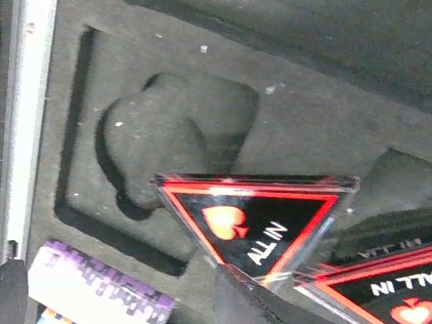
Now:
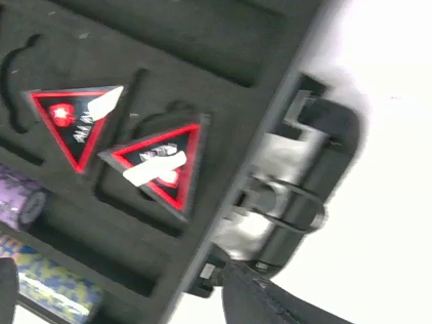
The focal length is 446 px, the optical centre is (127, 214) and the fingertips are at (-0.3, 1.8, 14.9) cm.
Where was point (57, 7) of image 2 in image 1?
[215, 37]
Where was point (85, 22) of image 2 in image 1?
[275, 64]
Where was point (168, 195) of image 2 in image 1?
out of view
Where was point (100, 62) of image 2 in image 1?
[306, 136]
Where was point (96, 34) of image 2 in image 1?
[299, 87]
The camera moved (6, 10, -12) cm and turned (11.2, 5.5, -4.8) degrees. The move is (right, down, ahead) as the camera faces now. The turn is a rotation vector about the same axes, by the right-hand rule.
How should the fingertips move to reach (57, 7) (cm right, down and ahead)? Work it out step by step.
In image 1: (215, 37)
Lens distortion: small
Corrected for the turn = (215, 37) rotated by (-11.2, -5.5, 4.8) degrees = (178, 139)
Shift in y = 139 - 7 = 132 px
Pixels from centre = 139 - 214 = -75 px
Depth = (focal length · move down - pixels from centre · move ahead) / shift = (446 · 10 - (-75) · (-12)) / 132 = (4460 - 900) / 132 = 3560 / 132 = 27.0 cm
Right of the camera = (x - centre x) · depth / focal length = (57 - 127) · 27.0 / 446 = -4.2 cm
Down from the camera = (y - centre y) · depth / focal length = (7 - 214) · 27.0 / 446 = -12.5 cm
From the fingertips = (right, down, depth) - fingertips = (-4.2, -12.5, 27.0) - (-0.3, 1.8, 14.9) = (-3.9, -14.3, 12.1) cm
Would the fingertips close on that exact spot? no
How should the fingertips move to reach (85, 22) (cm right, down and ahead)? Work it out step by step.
In image 1: (275, 64)
Lens distortion: small
Corrected for the turn = (275, 64) rotated by (-11.2, -5.5, 4.8) degrees = (231, 169)
Shift in y = 169 - 22 = 147 px
Pixels from centre = 169 - 214 = -45 px
Depth = (focal length · move down - pixels from centre · move ahead) / shift = (446 · 10 - (-45) · (-12)) / 147 = (4460 - 540) / 147 = 3920 / 147 = 26.7 cm
Right of the camera = (x - centre x) · depth / focal length = (85 - 127) · 26.7 / 446 = -2.5 cm
Down from the camera = (y - centre y) · depth / focal length = (22 - 214) · 26.7 / 446 = -11.5 cm
From the fingertips = (right, down, depth) - fingertips = (-2.5, -11.5, 26.7) - (-0.3, 1.8, 14.9) = (-2.2, -13.3, 11.8) cm
Would the fingertips close on that exact spot? no
